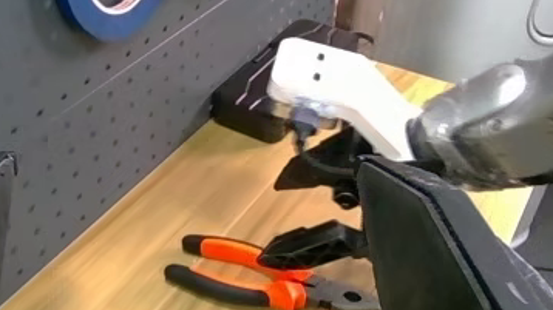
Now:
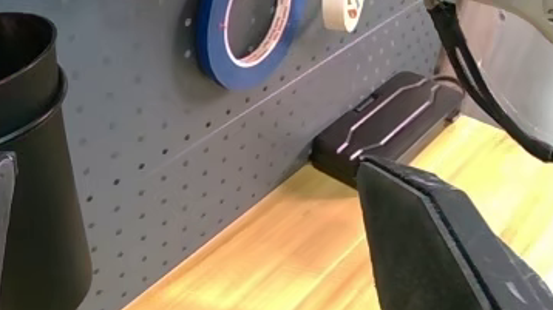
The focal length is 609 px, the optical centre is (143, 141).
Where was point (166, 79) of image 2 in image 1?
[27, 31]
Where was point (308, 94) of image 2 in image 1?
[198, 46]
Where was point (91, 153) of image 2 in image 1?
out of view
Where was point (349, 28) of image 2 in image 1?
out of view
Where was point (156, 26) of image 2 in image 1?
out of view
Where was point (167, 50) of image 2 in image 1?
out of view
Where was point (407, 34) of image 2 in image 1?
out of view
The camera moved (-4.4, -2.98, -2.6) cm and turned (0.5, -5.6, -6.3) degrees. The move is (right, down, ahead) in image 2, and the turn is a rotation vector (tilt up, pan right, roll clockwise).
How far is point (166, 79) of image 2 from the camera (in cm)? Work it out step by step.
In image 1: (27, 31)
Lens distortion: small
With the camera's turn undone = (27, 31) rotated by (-0.5, 5.6, 6.3) degrees = (100, 29)
Shift in x = 100 - 166 = -66 px
Pixels from centre = 100 - 143 = -43 px
Depth = (focal length · move right - pixels from centre · move ahead) / shift = (609 · (-4.4) - (-43) · (-2.6)) / (-66) = (-2679.6 - 111.8) / (-66) = -2791.4 / (-66) = 42.3 cm
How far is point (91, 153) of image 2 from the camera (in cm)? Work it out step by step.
In image 1: out of view, so can't triangulate
Depth by eye ≈ 39.8 cm
